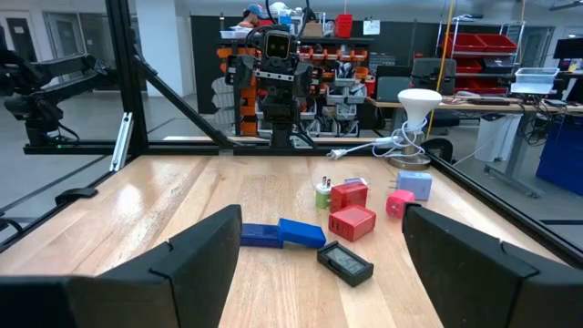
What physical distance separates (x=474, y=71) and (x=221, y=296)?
4.259 metres

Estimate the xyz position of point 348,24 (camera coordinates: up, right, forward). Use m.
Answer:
(1.051, 0.412, 2.156)

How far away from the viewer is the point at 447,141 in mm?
776

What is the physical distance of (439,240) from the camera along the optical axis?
0.269 feet

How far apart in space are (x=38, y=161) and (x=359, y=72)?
10.338 ft

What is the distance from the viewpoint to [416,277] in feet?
1.127

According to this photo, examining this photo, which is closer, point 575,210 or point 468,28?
point 575,210

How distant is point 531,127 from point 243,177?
10.714ft

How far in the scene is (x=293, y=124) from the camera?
2.497ft

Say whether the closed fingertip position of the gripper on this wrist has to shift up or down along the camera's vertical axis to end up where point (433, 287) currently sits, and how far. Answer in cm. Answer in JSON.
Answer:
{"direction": "down", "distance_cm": 1.7}

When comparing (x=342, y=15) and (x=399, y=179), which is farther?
(x=342, y=15)

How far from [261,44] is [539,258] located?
57.1cm

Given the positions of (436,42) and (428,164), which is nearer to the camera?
(428,164)

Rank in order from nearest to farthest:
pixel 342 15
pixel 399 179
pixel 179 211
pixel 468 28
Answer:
pixel 179 211
pixel 399 179
pixel 342 15
pixel 468 28

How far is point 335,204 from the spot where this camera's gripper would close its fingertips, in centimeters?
36.7

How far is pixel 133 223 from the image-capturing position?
0.441 meters

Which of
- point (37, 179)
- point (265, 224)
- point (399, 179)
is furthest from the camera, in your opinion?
point (37, 179)

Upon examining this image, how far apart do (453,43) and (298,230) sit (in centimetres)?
408.1

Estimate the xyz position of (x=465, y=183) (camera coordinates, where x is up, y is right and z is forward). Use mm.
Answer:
(-34, 348, 586)

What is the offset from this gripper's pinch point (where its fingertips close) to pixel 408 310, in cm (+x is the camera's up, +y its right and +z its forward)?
(-12.8, 10.8, 18.8)

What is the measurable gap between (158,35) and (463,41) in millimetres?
4464

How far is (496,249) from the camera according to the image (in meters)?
0.068

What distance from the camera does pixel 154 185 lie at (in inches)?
22.57

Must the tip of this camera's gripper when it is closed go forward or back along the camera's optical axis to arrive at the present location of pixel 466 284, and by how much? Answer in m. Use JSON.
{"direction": "back", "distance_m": 0.038}

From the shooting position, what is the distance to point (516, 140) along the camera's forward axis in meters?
2.798

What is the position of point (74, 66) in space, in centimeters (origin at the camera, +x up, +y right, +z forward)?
(25.1, -54.9, 73.2)

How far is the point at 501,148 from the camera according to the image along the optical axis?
3249mm
